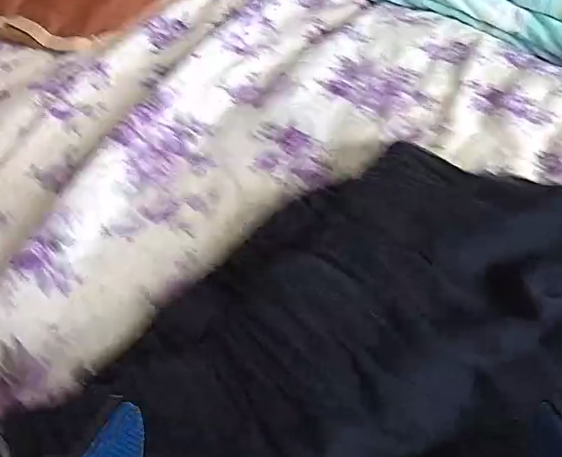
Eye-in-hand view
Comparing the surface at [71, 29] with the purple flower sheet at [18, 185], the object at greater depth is the surface at [71, 29].
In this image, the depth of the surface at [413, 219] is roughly 218 mm.
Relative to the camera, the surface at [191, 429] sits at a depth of 159 mm.
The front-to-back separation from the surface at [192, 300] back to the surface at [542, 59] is 181 mm.
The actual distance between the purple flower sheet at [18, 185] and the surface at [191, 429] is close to 192 mm.
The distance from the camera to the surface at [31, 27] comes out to 406 mm.
